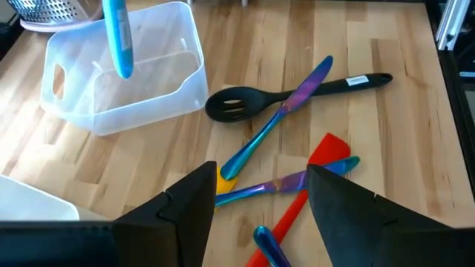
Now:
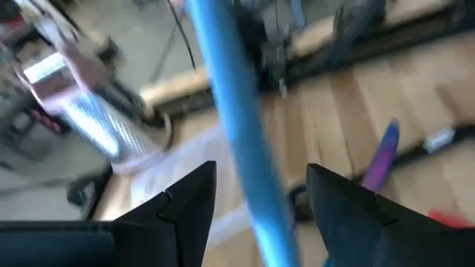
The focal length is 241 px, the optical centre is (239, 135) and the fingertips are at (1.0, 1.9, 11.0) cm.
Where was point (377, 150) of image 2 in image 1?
[307, 78]
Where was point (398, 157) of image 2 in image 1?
[321, 88]
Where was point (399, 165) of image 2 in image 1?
[319, 96]
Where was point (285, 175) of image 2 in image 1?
[221, 79]
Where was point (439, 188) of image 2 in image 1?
[340, 119]
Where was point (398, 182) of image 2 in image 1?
[314, 107]
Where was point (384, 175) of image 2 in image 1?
[306, 99]
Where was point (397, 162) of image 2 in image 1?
[318, 94]
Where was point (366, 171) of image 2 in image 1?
[292, 92]
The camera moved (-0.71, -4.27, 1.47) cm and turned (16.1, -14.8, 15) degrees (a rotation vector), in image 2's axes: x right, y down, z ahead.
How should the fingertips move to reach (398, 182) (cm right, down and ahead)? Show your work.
Same point in image 1: (314, 107)
Lens distortion: small
With the camera's turn undone = (314, 107) rotated by (-16.1, 14.8, -15) degrees = (387, 146)
Shift in y = 146 - 182 = -36 px
Pixels from centre = 146 - 135 = 11 px
Depth = (focal length * move down - pixels from centre * move ahead) / shift = (241 * (-4.27) - 11 * 1.47) / (-36) = (-1029.07 - 16.17) / (-36) = -1045.24 / (-36) = 29.0 cm
Right of the camera: about 19.5 cm
Down from the camera: about 5.7 cm
From the fingertips = (right, down, depth) - fingertips = (19.5, 5.7, 29.0) - (1.0, 1.9, 11.0) = (18.5, 3.8, 18.0) cm
Between the fingers? no
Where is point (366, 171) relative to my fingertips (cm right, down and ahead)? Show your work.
Same point in image 1: (292, 92)
Lens distortion: small
With the camera's turn undone = (292, 92) rotated by (-16.1, 14.8, -15) degrees = (355, 137)
Shift in y = 137 - 171 = -34 px
Pixels from centre = 137 - 135 = 2 px
Depth = (focal length * move down - pixels from centre * move ahead) / shift = (241 * (-4.27) - 2 * 1.47) / (-34) = (-1029.07 - 2.94) / (-34) = -1032.01 / (-34) = 30.4 cm
Right of the camera: about 16.2 cm
Down from the camera: about 4.6 cm
From the fingertips = (right, down, depth) - fingertips = (16.2, 4.6, 30.4) - (1.0, 1.9, 11.0) = (15.2, 2.7, 19.4) cm
Between the fingers? no
